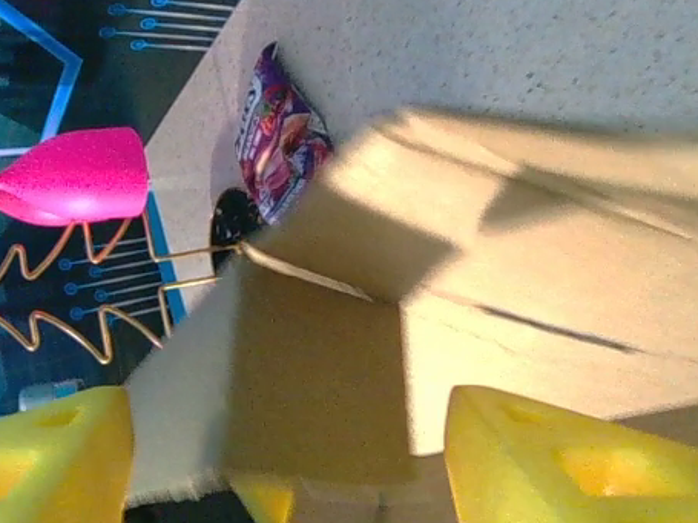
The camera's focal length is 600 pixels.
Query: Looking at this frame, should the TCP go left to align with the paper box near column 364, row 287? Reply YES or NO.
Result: NO
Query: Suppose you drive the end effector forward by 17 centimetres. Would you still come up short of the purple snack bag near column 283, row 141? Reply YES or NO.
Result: YES
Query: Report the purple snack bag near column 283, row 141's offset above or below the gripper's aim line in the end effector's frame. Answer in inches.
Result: down: 4.7
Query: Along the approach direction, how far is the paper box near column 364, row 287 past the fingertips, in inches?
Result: 0.8
